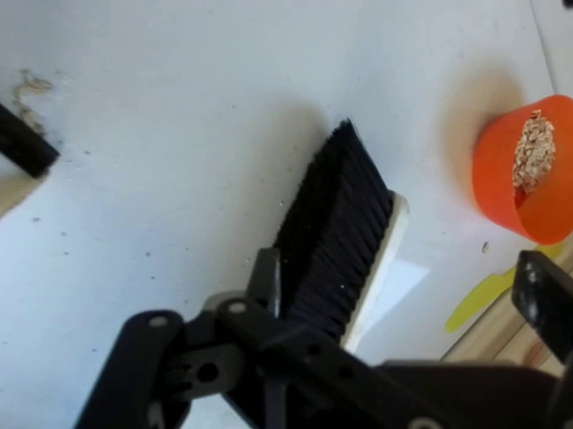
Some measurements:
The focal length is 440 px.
depth reading for the desk near <166, 196>	256 mm
the black brush near <336, 245> vs the spot at <492, 284> nearer camera	the black brush near <336, 245>
estimated depth of the spot at <418, 157>	332 mm
distance camera to the yellow-green utensil near <483, 298>	398 mm
estimated 3D distance, the black brush near <336, 245> to the spot at <129, 288>	125 mm
camera-to-spot at <352, 377> distance	82 mm
